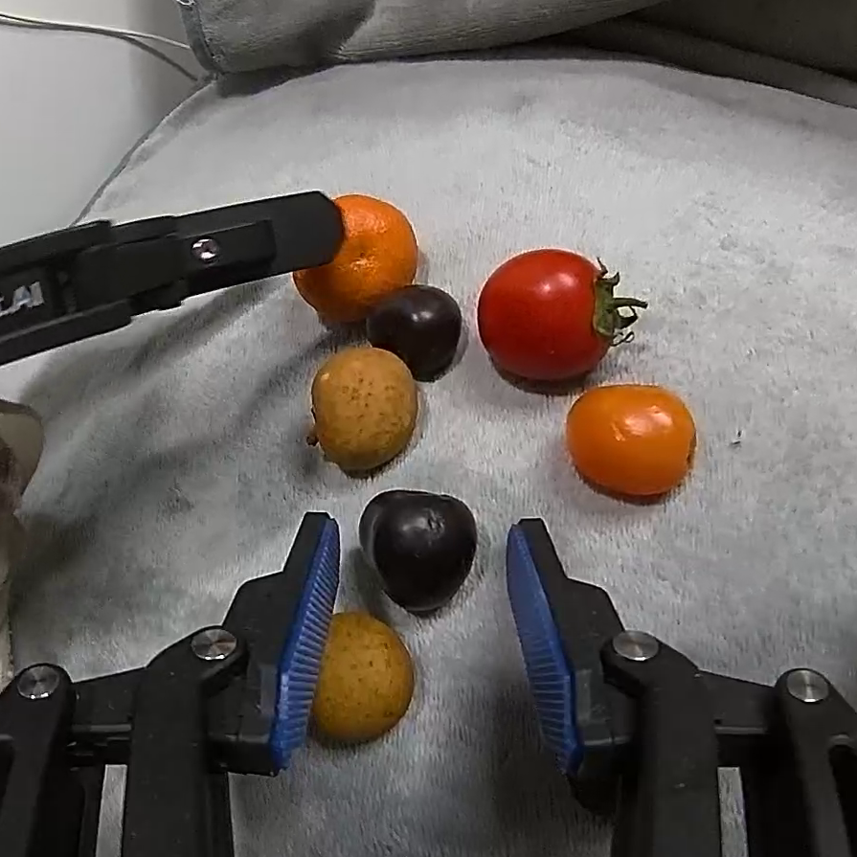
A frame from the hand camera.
Toward the red tomato @ 546,325, the tan loquat must move in the image in this vertical direction: up.
For the orange tomato @ 630,440 to be centred across the width of the image, it must move to the left.
direction to move the orange tomato @ 630,440 to reach the tan loquat, left or right: left
The horizontal direction the dark cherry must move in the image to reach the red tomato @ 546,325 is right.
Sliding the red tomato @ 546,325 over to the dark cherry would move it in the image in this vertical direction: down.
For the tan loquat versus the orange tomato @ 630,440 in the camera frame, the vertical direction is down.
